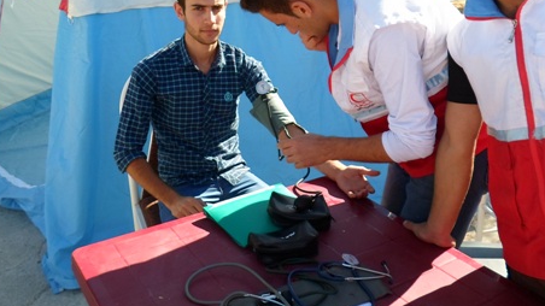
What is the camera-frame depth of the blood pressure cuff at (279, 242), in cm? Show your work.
Edges: (250, 250), (319, 233)
True size parallel to the image plane ~ 16.7 cm
Size in pixels = sqrt((319 - 250)**2 + (250 - 233)**2) = 71 px
Focal length ~ 560 px
Depth = focal length * true size / size in pixels = 560 * 16.7 / 71 = 131.7 cm
